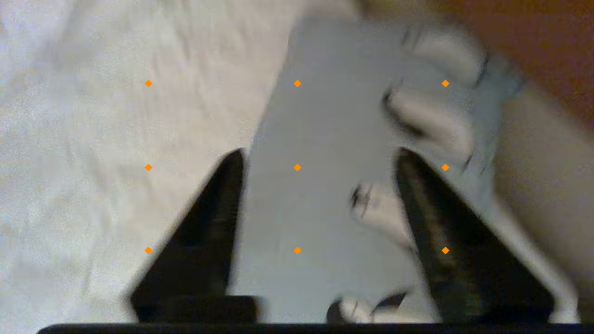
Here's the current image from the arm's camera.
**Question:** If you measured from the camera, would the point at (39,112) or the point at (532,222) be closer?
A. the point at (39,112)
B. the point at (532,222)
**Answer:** B.

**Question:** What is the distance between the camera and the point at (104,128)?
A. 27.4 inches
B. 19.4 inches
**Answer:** A.

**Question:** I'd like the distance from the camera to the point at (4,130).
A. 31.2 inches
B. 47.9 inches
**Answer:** A.

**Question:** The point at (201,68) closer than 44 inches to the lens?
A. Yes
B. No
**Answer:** A.

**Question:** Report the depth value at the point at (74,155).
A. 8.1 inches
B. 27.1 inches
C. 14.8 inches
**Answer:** B.

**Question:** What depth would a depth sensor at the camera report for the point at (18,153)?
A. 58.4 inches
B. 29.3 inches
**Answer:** B.

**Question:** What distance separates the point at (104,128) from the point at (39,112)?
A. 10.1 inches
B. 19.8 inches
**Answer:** A.

